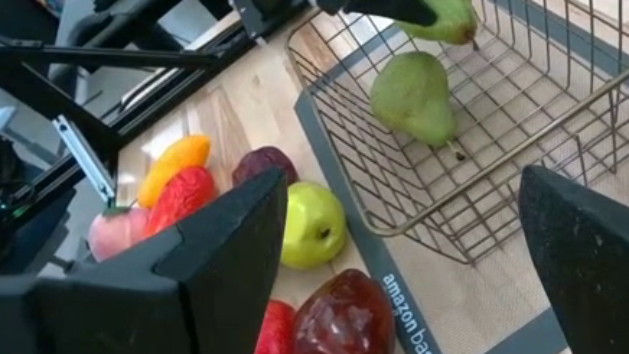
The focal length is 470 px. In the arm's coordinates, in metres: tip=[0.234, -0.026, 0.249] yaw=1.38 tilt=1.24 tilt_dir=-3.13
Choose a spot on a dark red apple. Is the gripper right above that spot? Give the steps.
Dark red apple: pixel (345, 318)
Going straight down, the gripper lands: below the picture
Offset right in the picture: about -0.134 m
Offset up in the picture: about 0.068 m
Picture right, in the arm's axes = (cos(yaw), sin(yaw)) = (cos(1.38), sin(1.38)) = (0.190, 0.982)
Picture up, in the arm's axes = (-sin(yaw), cos(yaw)) = (-0.982, 0.190)
Move = offset right * picture right + offset up * picture up = -0.134 * (0.190, 0.982) + 0.068 * (-0.982, 0.190) = (-0.092, -0.119) m
Target = tip + move = (0.234, -0.026) + (-0.092, -0.119) = (0.142, -0.145) m
Distance to move = sqrt((-0.092)^2 + (-0.119)^2) = 0.150 m
Lined up (within 0.02 m)? 0.150 >= 0.02, so no
